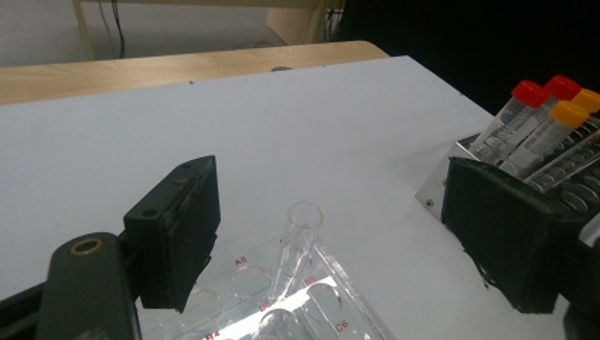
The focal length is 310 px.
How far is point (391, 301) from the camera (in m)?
0.225
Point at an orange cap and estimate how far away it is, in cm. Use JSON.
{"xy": [568, 112], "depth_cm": 21.8}
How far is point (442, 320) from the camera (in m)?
0.222
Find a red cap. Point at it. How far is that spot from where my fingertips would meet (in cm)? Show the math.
Where the fingertips would meet: at (327, 175), depth ≈ 11.2 cm
Red cap: at (532, 95), depth ≈ 21.5 cm
Forward = object depth - fingertip depth = 21.5 - 11.2 = 10.3 cm
Right of the fingertips ≈ 15.5 cm
Down from the fingertips ≈ -5.5 cm
Straight-line distance = √(forward² + right² + down²) = √(10.3² + 15.5² + (-5.5)²) = 19.4 cm
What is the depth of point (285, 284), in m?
0.145
